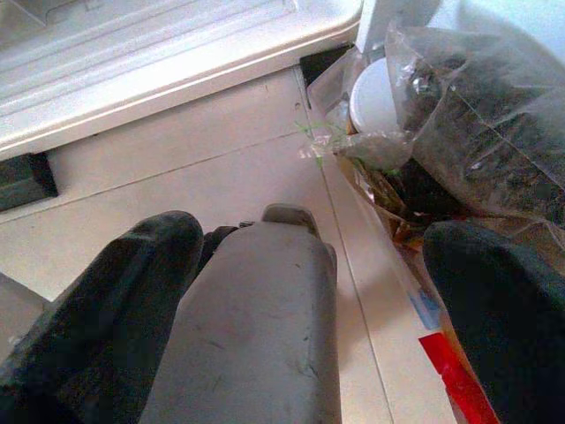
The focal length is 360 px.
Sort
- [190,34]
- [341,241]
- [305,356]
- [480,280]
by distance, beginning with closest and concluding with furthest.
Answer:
[480,280] < [305,356] < [190,34] < [341,241]

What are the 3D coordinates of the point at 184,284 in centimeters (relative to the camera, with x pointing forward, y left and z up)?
(9.6, 2.6, -2.1)

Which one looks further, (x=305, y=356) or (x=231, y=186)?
(x=231, y=186)

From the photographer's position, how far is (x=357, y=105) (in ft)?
0.81

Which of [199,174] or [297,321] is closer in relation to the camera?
[297,321]

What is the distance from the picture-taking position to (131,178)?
54.9cm

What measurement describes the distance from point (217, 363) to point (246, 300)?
2.9cm

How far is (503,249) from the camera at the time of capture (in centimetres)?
7.4

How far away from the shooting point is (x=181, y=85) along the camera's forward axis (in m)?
0.50

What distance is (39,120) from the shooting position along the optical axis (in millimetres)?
464

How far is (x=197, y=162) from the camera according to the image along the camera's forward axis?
0.54m

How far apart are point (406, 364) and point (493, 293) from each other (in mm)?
472

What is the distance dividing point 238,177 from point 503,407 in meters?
0.48

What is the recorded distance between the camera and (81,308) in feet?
0.19

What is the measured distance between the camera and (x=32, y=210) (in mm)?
572

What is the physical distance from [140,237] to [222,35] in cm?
40.0

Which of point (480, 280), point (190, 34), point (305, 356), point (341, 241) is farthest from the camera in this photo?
point (341, 241)

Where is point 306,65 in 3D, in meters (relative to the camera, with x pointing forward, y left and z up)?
(0.472, -0.032, 0.188)

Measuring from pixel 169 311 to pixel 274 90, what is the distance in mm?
469

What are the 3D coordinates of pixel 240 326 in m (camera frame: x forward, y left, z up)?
(0.122, 0.014, -0.040)

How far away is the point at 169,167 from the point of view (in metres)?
0.54

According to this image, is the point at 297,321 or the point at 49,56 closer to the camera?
the point at 297,321

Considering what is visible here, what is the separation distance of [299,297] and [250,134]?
0.41 metres
